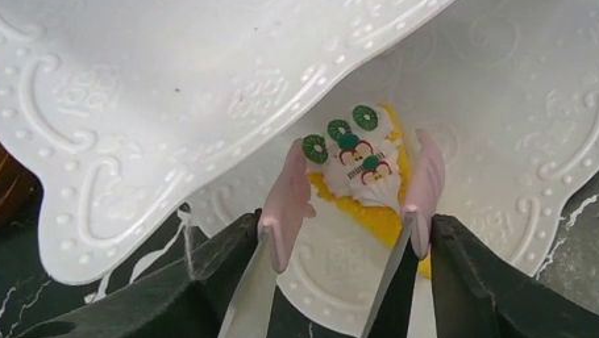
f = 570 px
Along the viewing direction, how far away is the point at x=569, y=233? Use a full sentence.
From the lens, the point at x=569, y=233 is about 22.5 centimetres away.
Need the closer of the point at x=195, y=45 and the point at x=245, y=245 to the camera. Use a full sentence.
Between the point at x=195, y=45 and the point at x=245, y=245, the one more in the foreground is the point at x=245, y=245.
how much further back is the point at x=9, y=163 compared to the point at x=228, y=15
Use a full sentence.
The additional distance from the camera to the point at x=9, y=163, beyond the point at x=228, y=15, is 18.2 centimetres.
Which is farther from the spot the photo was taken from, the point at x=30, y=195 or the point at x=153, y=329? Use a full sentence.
Depth comparison of the point at x=30, y=195 and the point at x=153, y=329: the farther is the point at x=30, y=195.
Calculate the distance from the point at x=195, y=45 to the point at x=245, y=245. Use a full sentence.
Between the point at x=195, y=45 and the point at x=245, y=245, the distance is 5.5 centimetres.
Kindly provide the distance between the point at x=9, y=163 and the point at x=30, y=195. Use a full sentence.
Going straight from the point at x=9, y=163 to the point at x=30, y=195 covers 2.7 centimetres.
